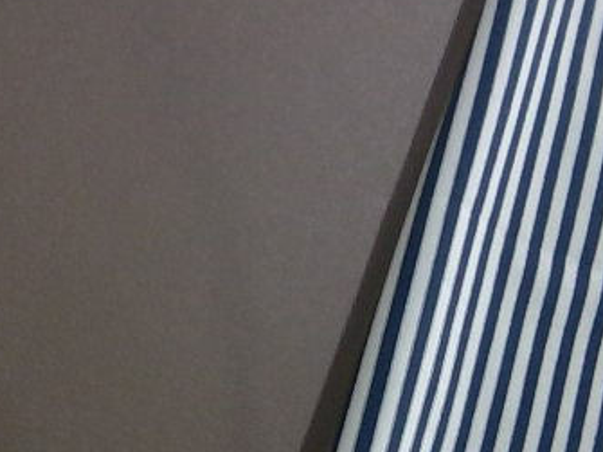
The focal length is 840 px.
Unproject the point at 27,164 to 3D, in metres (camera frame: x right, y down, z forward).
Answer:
(-0.054, -0.012, 0.162)

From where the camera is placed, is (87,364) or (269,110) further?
(269,110)

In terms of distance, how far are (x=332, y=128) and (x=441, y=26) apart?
0.123ft

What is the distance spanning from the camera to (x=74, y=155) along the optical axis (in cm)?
16.5

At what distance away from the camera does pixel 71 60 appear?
170 millimetres

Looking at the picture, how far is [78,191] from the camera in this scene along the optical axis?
16.4cm

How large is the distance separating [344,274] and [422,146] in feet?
0.114

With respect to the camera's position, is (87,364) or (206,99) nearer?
(87,364)

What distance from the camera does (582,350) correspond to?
0.188 metres

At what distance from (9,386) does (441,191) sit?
10.0 cm

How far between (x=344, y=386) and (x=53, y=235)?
0.216 ft

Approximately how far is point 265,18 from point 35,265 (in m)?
0.073

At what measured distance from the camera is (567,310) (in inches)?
7.49

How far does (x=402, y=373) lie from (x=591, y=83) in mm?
85

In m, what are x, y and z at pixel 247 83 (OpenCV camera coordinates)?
(-0.012, -0.030, 0.181)

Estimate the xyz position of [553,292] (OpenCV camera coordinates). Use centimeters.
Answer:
(5.5, 1.5, 19.0)

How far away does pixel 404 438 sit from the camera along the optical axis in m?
0.171

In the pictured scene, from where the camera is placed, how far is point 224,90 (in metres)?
0.179

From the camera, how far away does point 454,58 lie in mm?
198

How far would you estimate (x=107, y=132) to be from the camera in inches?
6.65
